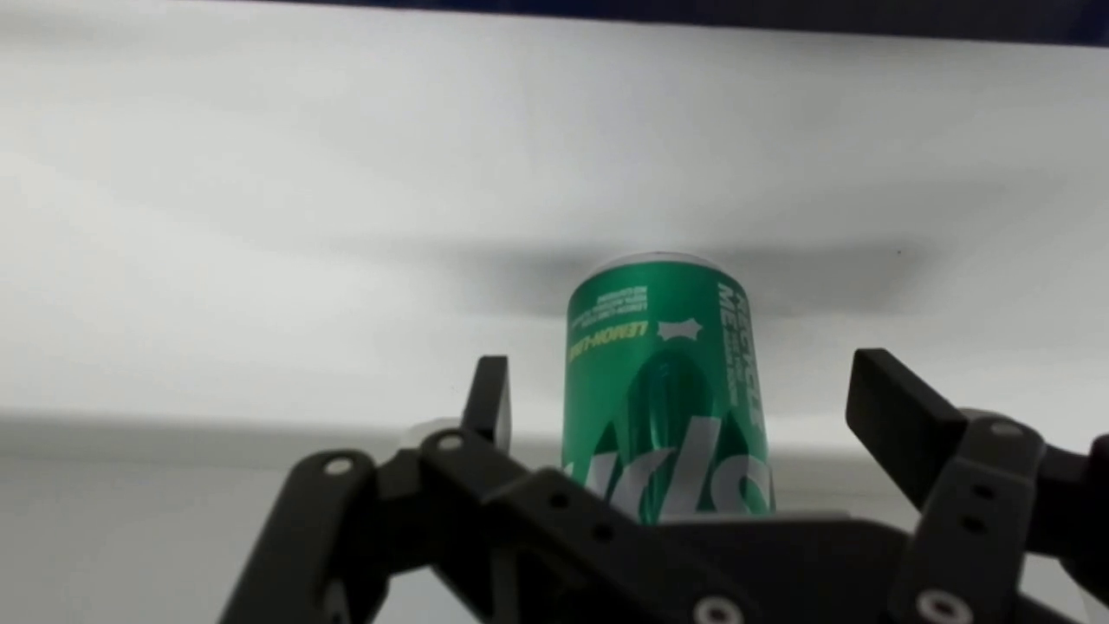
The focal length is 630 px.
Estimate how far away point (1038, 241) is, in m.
0.177
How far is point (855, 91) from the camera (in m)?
0.139
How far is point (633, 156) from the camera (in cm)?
15.6
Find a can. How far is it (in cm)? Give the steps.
Pixel: (658, 372)
Opposite edges: (564, 396), (758, 380)
Size in the image = √((758 − 564)² + (396 − 380)²) = 195 px
Actual size ≈ 5.7 cm
Distance = focal length × actual size ÷ size in the image = 630 × 5.7 ÷ 195 = 18.4 cm
